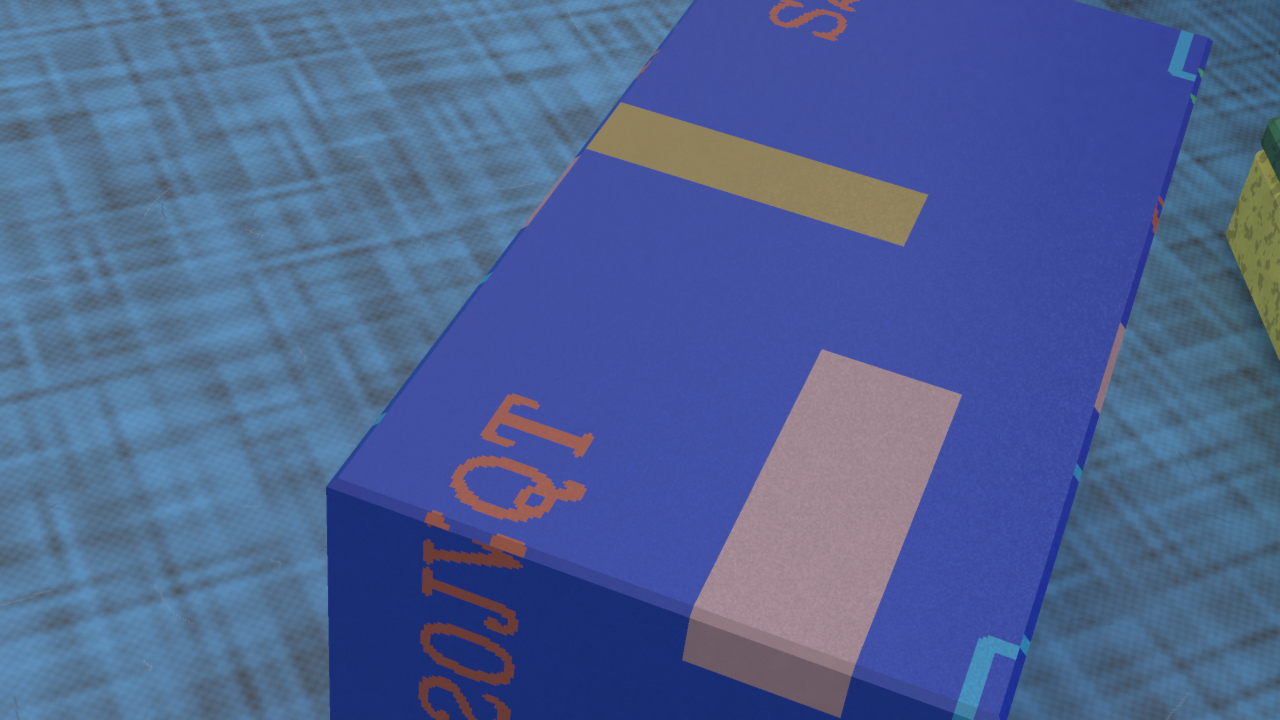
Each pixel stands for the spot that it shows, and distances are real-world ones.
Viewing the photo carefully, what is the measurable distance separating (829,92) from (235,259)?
0.405ft

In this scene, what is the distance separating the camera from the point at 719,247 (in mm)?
212

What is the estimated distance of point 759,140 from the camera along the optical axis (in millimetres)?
229

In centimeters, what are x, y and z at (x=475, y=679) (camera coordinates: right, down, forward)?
(-1.6, 3.2, 18.9)

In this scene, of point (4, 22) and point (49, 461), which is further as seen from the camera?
point (4, 22)

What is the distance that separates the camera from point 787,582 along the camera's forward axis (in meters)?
0.175

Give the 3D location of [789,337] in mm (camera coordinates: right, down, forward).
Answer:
(16, -2, 201)

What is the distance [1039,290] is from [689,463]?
51 mm

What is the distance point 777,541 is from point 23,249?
7.19 inches

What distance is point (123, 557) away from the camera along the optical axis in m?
0.267

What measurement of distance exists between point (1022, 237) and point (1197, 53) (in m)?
0.054

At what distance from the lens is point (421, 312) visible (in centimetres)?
31.3

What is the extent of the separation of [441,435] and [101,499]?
4.26 inches

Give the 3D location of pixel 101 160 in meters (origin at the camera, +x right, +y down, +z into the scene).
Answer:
(-0.096, -0.035, 0.336)

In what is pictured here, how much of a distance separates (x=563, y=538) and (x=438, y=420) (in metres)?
0.020

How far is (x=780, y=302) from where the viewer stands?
206 millimetres

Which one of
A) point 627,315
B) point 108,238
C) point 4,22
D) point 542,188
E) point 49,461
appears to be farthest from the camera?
point 4,22

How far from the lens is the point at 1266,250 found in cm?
33.0

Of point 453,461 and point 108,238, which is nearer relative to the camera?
point 453,461

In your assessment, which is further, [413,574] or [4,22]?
[4,22]

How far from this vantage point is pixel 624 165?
222mm

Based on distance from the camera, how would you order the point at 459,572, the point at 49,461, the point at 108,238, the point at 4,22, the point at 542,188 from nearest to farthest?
the point at 459,572, the point at 49,461, the point at 108,238, the point at 542,188, the point at 4,22

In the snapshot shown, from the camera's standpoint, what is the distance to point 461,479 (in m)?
0.181
